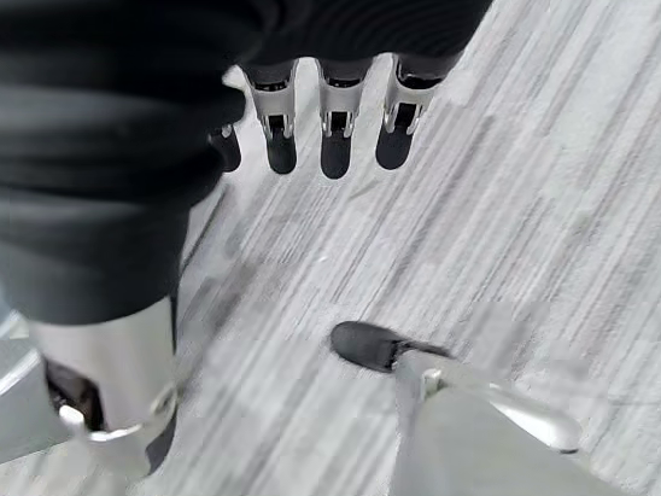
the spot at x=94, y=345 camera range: 0.065 metres
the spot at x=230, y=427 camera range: 0.616 metres
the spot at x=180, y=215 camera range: 0.071 metres
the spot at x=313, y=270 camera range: 0.633 metres
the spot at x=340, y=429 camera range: 0.583 metres
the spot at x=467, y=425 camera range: 0.129 metres
